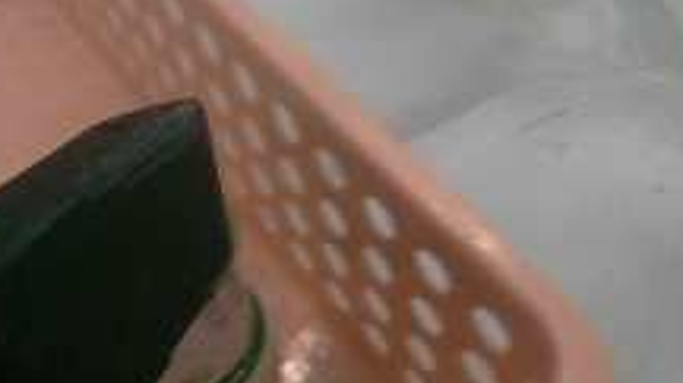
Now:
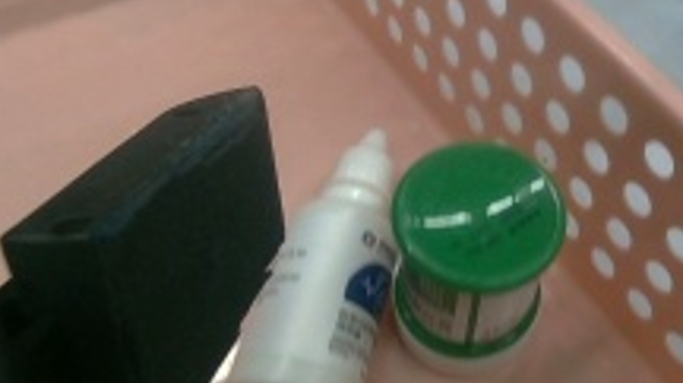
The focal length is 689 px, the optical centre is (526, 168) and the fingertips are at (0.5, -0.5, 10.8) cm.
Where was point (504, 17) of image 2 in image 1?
[220, 64]
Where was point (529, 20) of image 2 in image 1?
[239, 66]
